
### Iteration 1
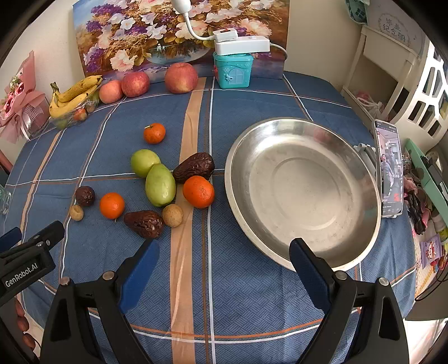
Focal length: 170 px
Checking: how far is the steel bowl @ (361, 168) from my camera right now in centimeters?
21 centimeters
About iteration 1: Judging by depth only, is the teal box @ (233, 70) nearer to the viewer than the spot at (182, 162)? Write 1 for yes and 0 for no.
0

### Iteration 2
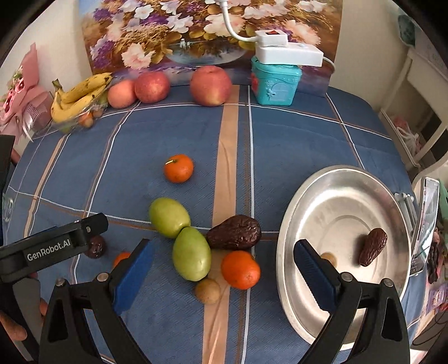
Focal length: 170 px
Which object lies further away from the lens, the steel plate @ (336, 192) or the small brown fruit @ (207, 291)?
the steel plate
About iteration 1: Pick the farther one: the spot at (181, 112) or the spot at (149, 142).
the spot at (181, 112)
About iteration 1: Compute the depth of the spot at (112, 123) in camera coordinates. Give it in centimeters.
30 centimeters

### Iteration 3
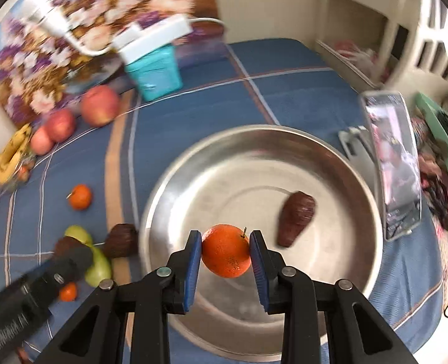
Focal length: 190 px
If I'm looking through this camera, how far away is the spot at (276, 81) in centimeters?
29 centimeters
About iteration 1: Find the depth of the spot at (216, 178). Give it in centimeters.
23 centimeters
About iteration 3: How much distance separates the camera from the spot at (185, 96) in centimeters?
29 centimeters
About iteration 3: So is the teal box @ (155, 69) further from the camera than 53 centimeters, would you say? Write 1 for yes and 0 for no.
0
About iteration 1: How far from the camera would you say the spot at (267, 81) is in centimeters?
38 centimeters
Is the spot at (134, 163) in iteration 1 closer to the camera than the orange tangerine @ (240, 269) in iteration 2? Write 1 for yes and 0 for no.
0
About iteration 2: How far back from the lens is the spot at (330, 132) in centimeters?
26 centimeters
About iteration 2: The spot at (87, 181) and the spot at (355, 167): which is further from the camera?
the spot at (87, 181)
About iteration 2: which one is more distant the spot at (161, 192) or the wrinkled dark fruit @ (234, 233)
the spot at (161, 192)
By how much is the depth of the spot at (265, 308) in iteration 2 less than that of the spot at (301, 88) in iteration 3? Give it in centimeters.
12 centimeters
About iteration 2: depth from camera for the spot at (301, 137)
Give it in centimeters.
25 centimeters
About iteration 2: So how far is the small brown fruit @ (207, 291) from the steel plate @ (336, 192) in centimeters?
20 centimeters
